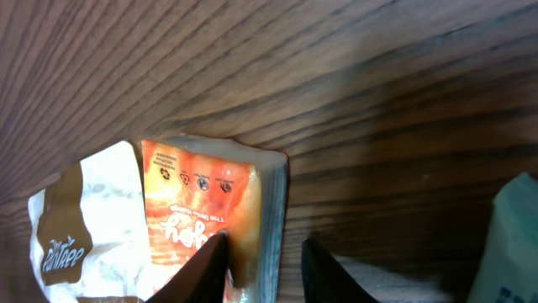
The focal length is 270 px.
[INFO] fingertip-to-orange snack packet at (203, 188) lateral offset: 0.9 inches left
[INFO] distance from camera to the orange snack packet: 3.9 inches
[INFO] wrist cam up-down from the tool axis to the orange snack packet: 0.7 inches up
